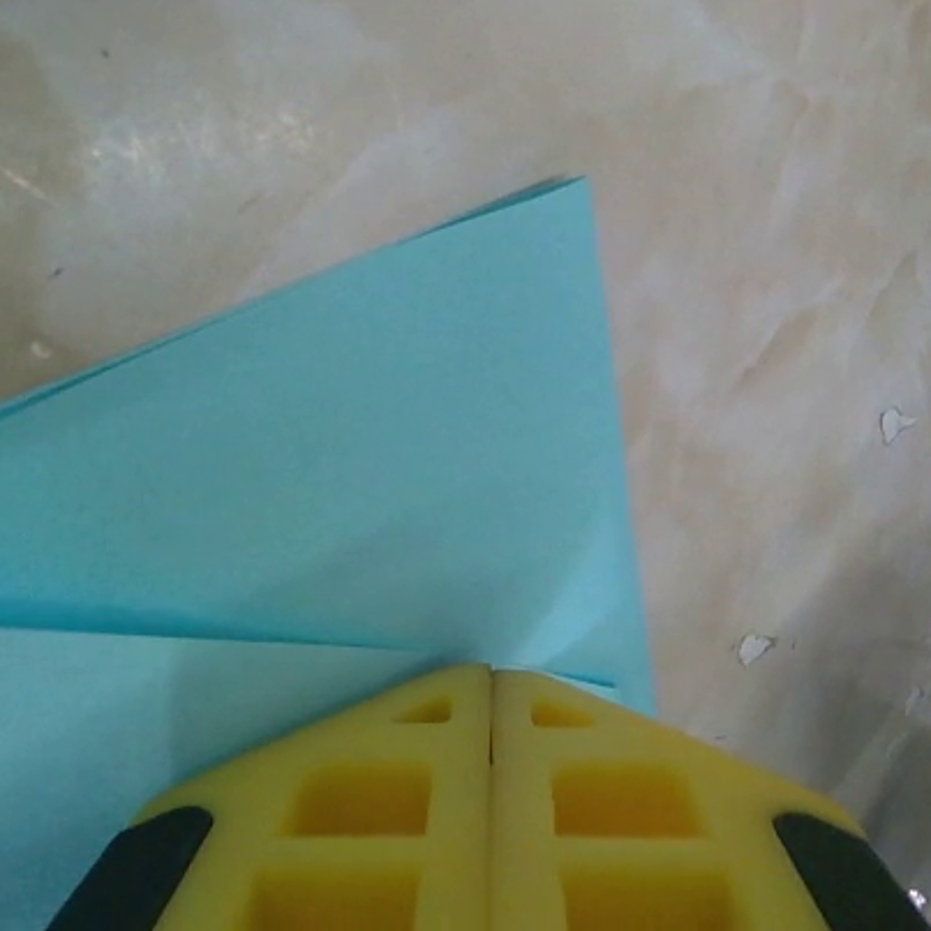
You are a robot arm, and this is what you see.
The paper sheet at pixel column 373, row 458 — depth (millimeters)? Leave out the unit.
80
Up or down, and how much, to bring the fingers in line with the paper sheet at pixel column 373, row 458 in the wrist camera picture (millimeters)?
up 31
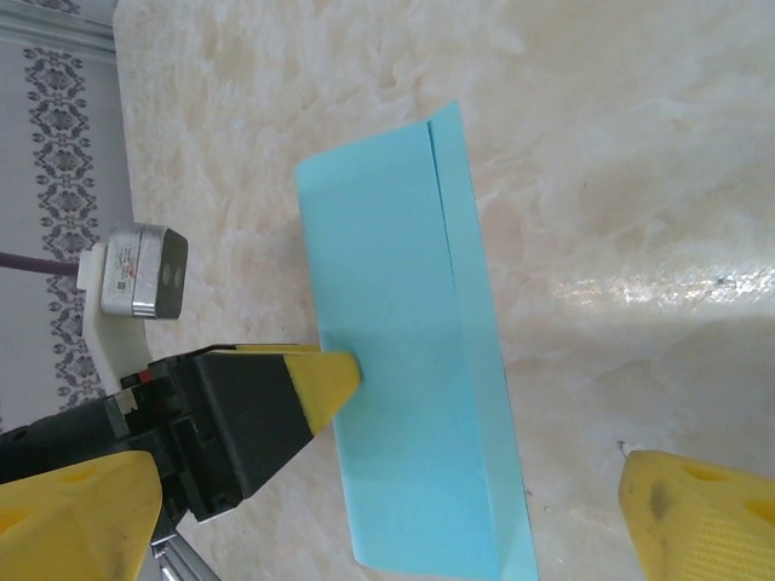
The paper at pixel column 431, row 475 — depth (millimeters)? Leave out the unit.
212
